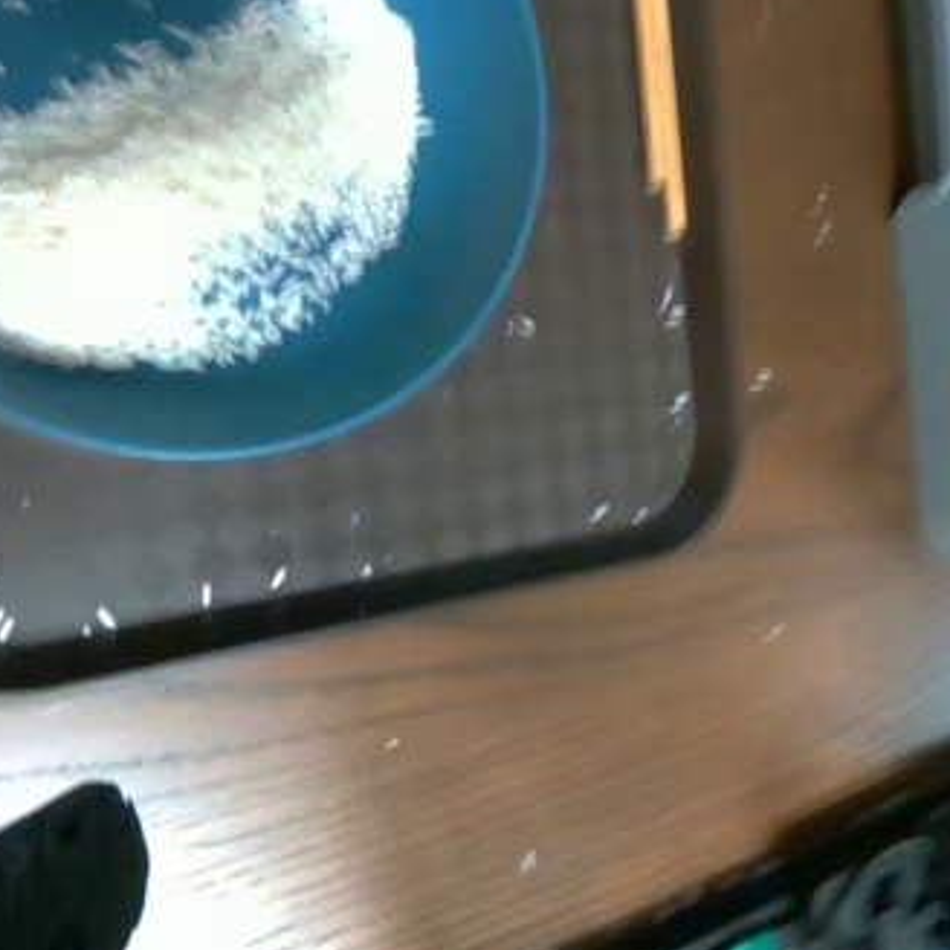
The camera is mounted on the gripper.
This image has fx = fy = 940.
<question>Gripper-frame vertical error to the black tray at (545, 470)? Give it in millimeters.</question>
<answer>The TCP, moving up or down in the tool frame to center on the black tray at (545, 470), needs to go 70 mm down.</answer>
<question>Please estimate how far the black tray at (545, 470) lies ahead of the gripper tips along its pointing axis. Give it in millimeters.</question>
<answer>The remaining forward travel before the fingers are even with the black tray at (545, 470) is 242 mm.</answer>
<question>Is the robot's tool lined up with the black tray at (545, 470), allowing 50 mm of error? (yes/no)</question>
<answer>no</answer>
